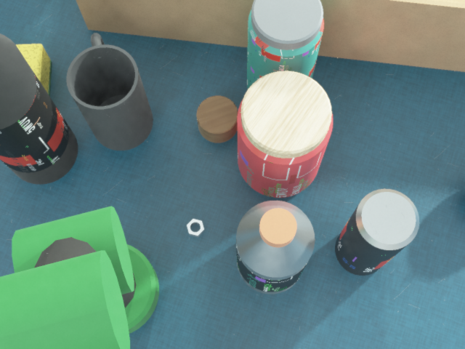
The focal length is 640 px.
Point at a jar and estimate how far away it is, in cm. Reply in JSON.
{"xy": [282, 133], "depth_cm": 56.1}
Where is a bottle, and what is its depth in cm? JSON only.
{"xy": [273, 246], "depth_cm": 52.3}
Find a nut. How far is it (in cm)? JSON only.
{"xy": [192, 223], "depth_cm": 66.5}
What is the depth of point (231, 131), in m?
0.683
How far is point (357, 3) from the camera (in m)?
0.628
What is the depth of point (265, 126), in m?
0.563
